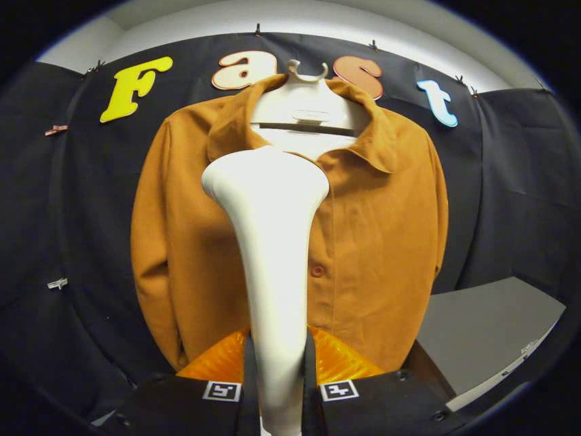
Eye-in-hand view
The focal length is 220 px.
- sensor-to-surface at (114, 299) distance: 554 millimetres
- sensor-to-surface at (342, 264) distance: 250 millimetres
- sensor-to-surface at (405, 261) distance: 260 millimetres
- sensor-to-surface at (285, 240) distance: 114 millimetres
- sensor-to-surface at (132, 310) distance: 571 millimetres
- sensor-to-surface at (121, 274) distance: 552 millimetres
